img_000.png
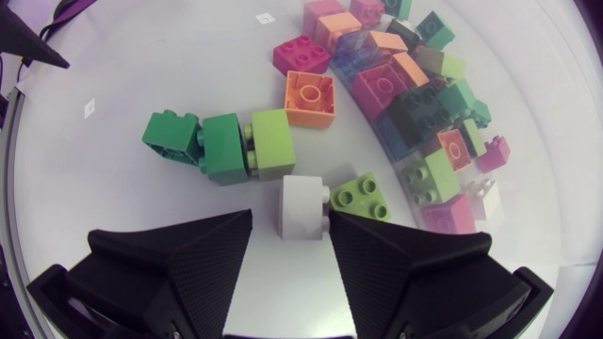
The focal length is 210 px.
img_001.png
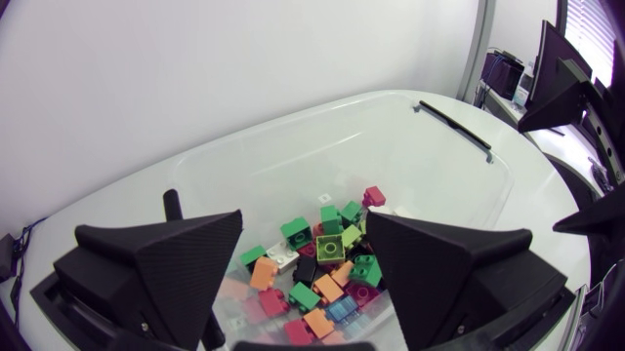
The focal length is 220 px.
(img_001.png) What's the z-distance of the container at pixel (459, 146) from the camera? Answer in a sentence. I'd estimate 0.198 m.
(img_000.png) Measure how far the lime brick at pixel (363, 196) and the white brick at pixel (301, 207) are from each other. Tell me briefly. ~0.039 m
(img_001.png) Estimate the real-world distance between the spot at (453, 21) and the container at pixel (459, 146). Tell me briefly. Best guess: 1.062 m.
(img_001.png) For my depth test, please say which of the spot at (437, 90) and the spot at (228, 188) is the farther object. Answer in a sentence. The spot at (437, 90) sits farther back.
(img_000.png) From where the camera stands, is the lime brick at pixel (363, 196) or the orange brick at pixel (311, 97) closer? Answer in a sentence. The lime brick sits closer.
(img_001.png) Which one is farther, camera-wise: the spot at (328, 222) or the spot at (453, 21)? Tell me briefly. the spot at (453, 21)
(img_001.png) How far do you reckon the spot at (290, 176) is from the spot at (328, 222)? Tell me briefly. Looks like 0.075 m.
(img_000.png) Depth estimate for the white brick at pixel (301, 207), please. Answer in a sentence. I'd estimate 0.099 m.
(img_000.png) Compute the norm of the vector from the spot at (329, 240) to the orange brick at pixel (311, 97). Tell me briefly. Around 0.093 m, point to point.
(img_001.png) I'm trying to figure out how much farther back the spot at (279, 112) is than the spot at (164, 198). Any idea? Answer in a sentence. My estimate is 0.435 m.
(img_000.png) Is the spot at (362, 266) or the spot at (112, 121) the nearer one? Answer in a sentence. The spot at (362, 266) is the nearer one.
